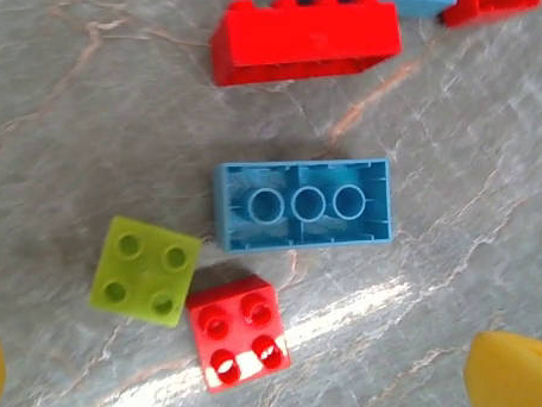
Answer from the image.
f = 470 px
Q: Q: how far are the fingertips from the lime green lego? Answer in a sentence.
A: The lime green lego sits 7.1 centimeters from the gripper's fingertips.
